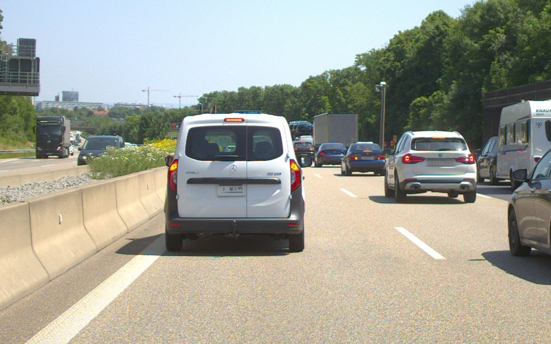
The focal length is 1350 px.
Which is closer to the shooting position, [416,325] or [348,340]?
[348,340]

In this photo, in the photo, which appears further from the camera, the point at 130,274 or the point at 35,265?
the point at 130,274

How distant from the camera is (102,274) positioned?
1410 cm

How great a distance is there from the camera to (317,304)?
11851mm

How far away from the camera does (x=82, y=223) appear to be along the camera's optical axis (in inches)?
639

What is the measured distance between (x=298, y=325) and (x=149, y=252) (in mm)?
6607

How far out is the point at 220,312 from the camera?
11249mm

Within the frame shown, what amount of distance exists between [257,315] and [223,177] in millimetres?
5330

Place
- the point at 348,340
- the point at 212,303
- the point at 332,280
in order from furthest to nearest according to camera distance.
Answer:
the point at 332,280, the point at 212,303, the point at 348,340

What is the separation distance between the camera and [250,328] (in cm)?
1018

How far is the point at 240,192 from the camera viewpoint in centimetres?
1635

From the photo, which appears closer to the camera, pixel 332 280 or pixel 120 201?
pixel 332 280

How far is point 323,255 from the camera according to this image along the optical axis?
16.5 metres

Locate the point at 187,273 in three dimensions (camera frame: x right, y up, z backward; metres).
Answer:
(-0.93, -1.07, -14.27)

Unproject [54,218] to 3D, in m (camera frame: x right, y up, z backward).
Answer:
(-2.36, -0.49, -14.37)

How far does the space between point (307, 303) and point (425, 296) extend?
1192 mm

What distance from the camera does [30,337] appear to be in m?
9.85

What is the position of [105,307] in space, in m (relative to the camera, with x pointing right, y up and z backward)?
(-1.44, -1.14, -11.46)

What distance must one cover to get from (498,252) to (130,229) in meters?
5.54

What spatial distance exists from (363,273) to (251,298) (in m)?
2.51

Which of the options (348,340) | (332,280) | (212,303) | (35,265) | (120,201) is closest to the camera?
(348,340)

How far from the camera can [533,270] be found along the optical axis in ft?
48.4

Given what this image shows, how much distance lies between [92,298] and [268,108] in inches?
207
